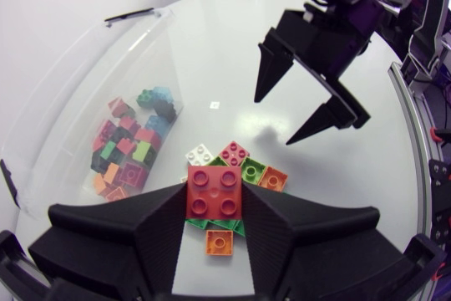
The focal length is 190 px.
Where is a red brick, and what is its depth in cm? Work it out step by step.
Position in the image: (215, 191)
Edges: (213, 165), (213, 220)
Span in the image = 220 - 165 = 55 px
Physical span: about 3.0 cm
Distance from the camera = focal length * physical span / span in the image = 190 * 3.0 / 55 = 10.4 cm
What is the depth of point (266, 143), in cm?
28.1
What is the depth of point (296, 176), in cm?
24.7
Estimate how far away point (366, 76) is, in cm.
32.0
